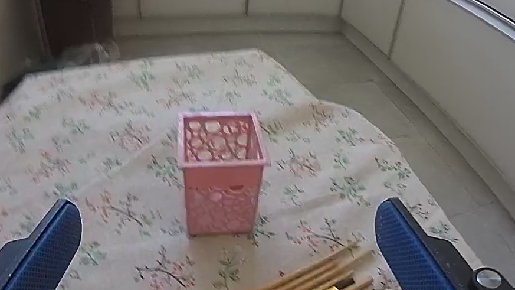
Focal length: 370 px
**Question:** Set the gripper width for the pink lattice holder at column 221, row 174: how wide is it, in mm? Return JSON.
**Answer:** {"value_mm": 68}

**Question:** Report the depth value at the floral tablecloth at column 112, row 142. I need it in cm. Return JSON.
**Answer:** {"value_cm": 44}

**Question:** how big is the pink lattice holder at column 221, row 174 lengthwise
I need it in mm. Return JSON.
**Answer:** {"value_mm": 121}

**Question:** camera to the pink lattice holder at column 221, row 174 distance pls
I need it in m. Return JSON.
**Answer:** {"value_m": 0.30}

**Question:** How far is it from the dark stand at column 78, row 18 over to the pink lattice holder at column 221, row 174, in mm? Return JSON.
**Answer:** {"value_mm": 862}

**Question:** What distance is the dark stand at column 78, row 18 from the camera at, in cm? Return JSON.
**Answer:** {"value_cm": 98}

